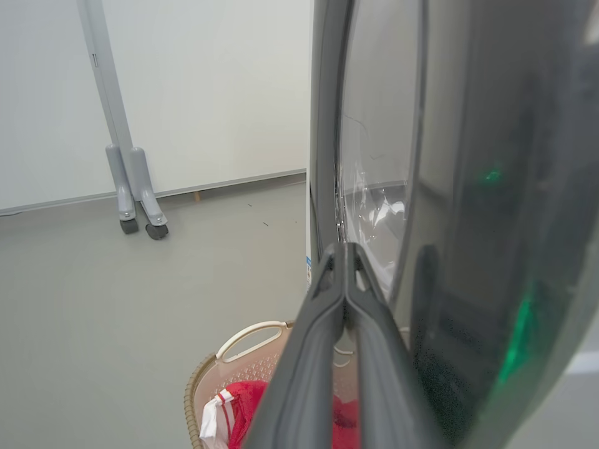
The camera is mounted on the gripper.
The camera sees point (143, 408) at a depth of 505 millimetres.
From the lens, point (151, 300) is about 771 millimetres away.
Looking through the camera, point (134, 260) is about 937 millimetres away.
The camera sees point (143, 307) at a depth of 750 millimetres.
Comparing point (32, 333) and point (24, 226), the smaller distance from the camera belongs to point (32, 333).
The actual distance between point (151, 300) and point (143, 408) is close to 307 millimetres.
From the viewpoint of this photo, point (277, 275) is 828 millimetres away.
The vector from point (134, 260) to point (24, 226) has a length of 566 millimetres.
